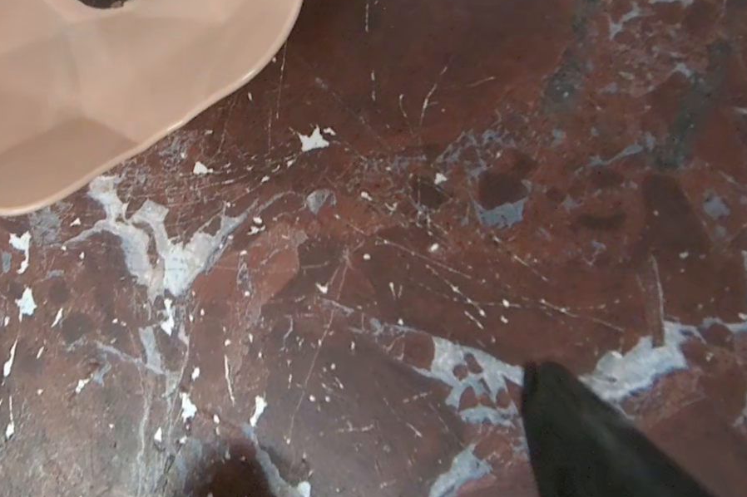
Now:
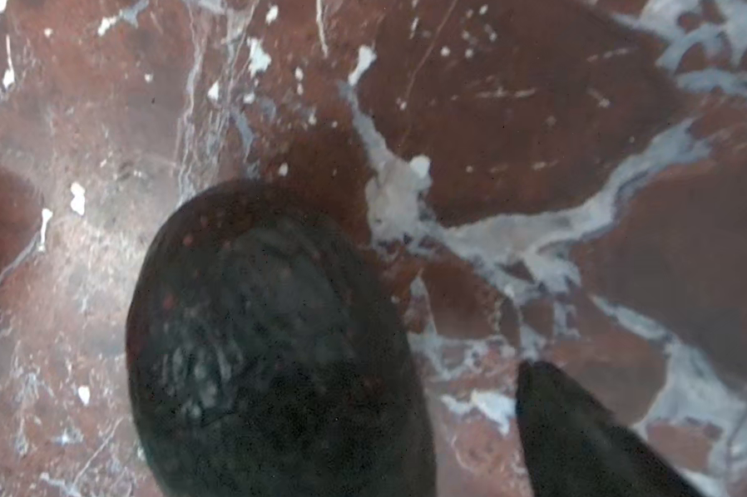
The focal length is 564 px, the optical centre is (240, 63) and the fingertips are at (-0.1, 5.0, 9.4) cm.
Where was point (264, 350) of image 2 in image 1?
out of view
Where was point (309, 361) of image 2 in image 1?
out of view
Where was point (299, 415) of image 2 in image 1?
out of view
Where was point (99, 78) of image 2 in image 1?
[76, 428]
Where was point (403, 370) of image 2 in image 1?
out of view
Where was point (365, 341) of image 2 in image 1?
out of view
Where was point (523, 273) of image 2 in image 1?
out of view
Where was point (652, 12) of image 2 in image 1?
[437, 366]
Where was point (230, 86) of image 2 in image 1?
[169, 431]
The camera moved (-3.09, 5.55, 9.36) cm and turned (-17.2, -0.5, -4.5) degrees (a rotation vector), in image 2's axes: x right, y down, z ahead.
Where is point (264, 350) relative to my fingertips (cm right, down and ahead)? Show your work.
In image 1: out of view, so can't triangulate
Depth ≈ 10.0 cm
Right of the camera ≈ 0.4 cm
Down from the camera ≈ 4.7 cm
Offset = (right, down, depth) - fingertips = (0.4, 4.7, 10.0) - (-0.1, 5.0, 9.4) = (0.5, -0.3, 0.6) cm
Between the fingers? maybe
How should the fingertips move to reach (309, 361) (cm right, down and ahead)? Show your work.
In image 1: out of view, so can't triangulate
Depth ≈ 9.9 cm
Right of the camera ≈ 1.2 cm
Down from the camera ≈ 4.9 cm
Offset = (right, down, depth) - fingertips = (1.2, 4.9, 9.9) - (-0.1, 5.0, 9.4) = (1.3, -0.1, 0.5) cm
Between the fingers? yes
